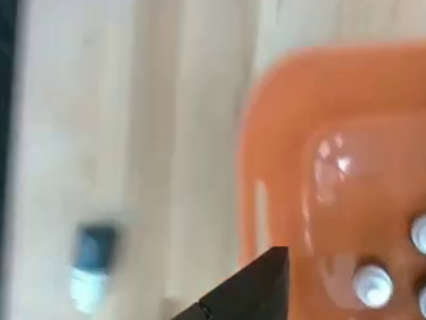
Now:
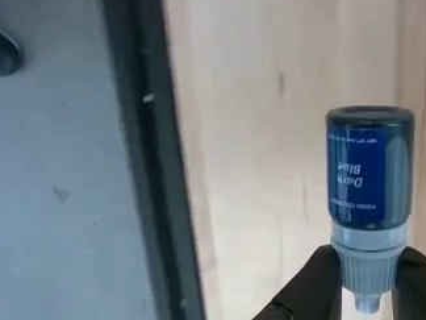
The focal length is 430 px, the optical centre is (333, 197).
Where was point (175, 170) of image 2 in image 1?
[3, 248]
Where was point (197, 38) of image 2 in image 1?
[28, 179]
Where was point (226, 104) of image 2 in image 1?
[37, 214]
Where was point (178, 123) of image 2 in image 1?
[10, 221]
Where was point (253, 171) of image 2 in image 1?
[46, 252]
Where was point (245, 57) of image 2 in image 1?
[51, 191]
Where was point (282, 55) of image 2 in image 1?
[69, 192]
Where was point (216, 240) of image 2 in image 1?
[19, 293]
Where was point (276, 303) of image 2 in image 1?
on the gripper
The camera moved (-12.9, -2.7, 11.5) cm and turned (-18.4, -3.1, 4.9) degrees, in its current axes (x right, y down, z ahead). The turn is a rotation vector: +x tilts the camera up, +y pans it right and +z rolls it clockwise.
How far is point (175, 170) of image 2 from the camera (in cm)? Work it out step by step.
Match in image 1: (3, 248)
Lens distortion: too large to triangulate
Depth by eye ≈ 14.6 cm
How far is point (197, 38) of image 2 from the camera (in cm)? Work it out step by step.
Match in image 1: (28, 179)
Lens distortion: too large to triangulate
Depth by eye ≈ 13.1 cm
